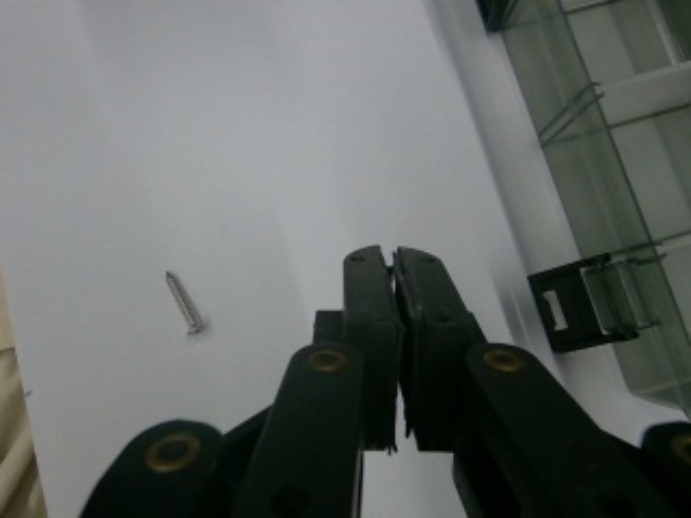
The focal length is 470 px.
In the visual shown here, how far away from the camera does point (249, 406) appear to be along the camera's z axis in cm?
16.3

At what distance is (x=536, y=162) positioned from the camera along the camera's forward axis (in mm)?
174

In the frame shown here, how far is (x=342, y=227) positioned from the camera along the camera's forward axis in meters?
0.17

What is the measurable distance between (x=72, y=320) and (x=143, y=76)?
0.10 meters

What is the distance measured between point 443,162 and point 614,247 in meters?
0.06

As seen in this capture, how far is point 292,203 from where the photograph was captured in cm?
17.2

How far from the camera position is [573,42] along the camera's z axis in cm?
13.7

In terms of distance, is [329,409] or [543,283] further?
[543,283]

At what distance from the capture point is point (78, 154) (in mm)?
175

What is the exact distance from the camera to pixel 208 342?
16.6 centimetres

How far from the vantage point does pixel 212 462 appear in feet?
0.18

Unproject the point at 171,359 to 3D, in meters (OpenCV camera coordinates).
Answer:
(-0.061, 0.036, 0.165)

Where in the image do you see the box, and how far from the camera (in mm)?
(689, 203), 171 mm

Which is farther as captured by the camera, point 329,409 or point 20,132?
point 20,132

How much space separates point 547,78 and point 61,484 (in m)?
0.22

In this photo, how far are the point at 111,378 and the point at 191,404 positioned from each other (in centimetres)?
3.0

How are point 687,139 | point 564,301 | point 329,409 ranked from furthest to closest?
point 687,139, point 564,301, point 329,409

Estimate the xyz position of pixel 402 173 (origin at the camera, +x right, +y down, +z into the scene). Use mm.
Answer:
(21, -32, 174)

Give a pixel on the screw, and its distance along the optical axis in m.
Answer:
(184, 301), 0.167 m
